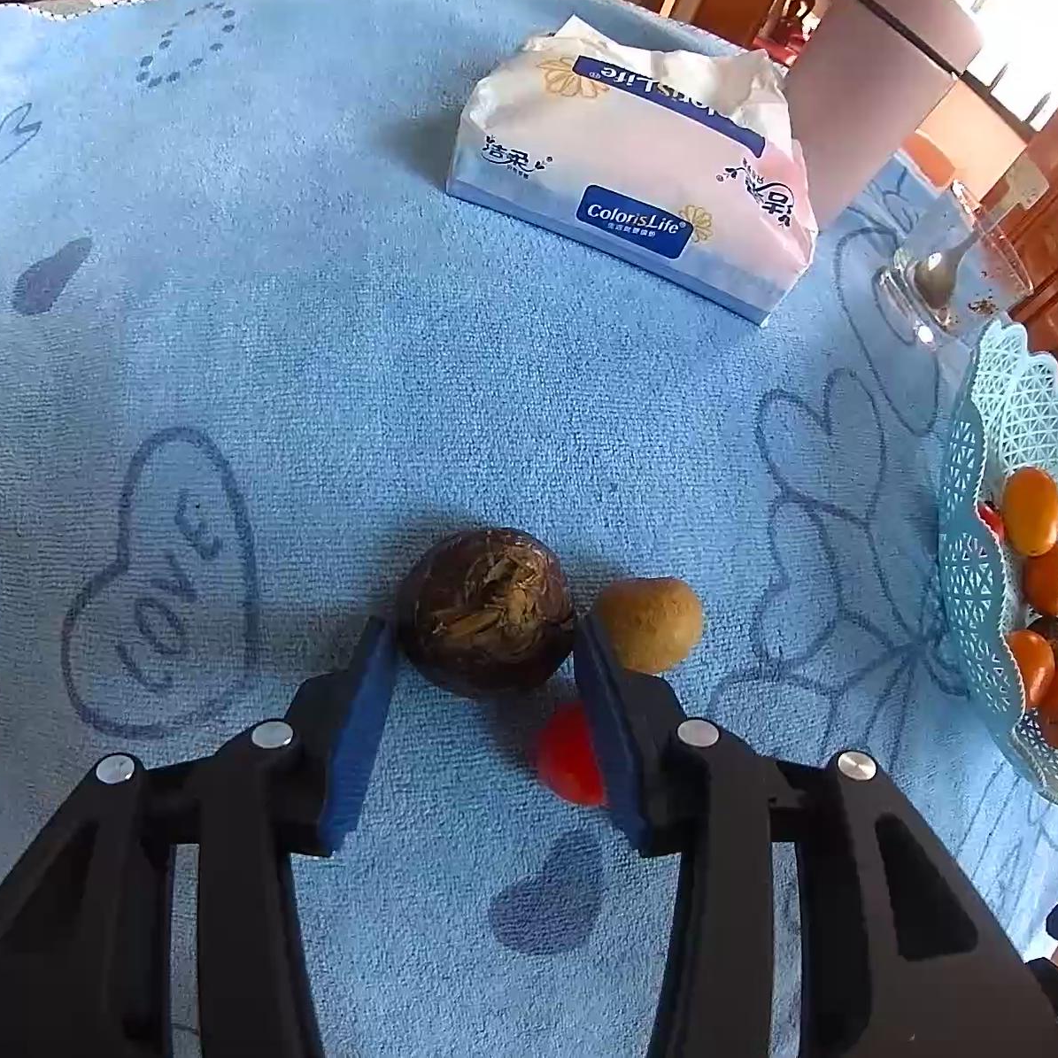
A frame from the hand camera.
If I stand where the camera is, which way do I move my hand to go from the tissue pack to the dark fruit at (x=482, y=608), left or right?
left

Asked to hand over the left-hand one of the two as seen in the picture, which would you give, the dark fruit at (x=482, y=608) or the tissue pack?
the dark fruit

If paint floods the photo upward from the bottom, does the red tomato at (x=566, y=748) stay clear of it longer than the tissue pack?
no

